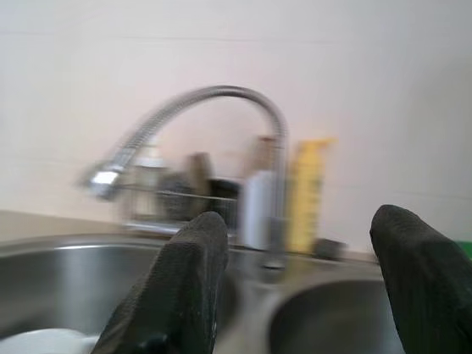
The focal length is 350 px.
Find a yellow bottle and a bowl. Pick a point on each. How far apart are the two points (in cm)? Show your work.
Yellow bottle: at (308, 167), depth ≈ 56.6 cm
Bowl: at (59, 349), depth ≈ 49.8 cm
Difference in the image plane ≈ 45.5 cm
Depth difference = 56.6 - 49.8 = 6.8 cm
Total distance = √(difference in the image plane² + depth difference²) = √(45.5² + 6.8²) = 46.0 cm
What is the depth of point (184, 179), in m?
0.592
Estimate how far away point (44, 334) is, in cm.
50.3
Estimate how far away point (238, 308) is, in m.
0.402
